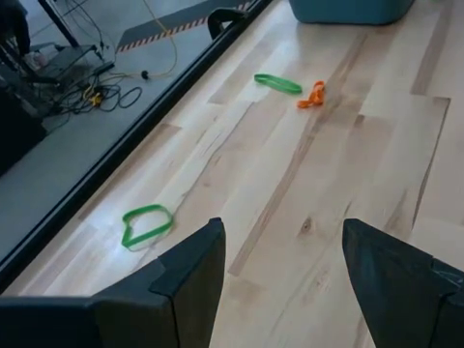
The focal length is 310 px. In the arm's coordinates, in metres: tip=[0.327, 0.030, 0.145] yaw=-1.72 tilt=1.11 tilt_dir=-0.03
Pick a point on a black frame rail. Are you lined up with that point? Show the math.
Black frame rail: at (14, 262)
Where the gripper would land, going straight down: below the image
Gap right in the image: about -0.323 m
Gap up in the image: about 0.101 m
Image right, in the arm's axes = (cos(yaw), sin(yaw)) = (cos(-1.72), sin(-1.72)) = (-0.149, -0.989)
Image up, in the arm's axes = (-sin(yaw), cos(yaw)) = (0.989, -0.149)
Move = gap right * image right + gap up * image up = -0.323 * (-0.149, -0.989) + 0.101 * (0.989, -0.149) = (0.148, 0.304) m
New position = tip + move = (0.327, 0.030) + (0.148, 0.304) = (0.475, 0.334) m
Length of the move = sqrt(0.148^2 + 0.304^2) = 0.338 m
Lined up (within 0.02 m)? 0.338 >= 0.02, so no
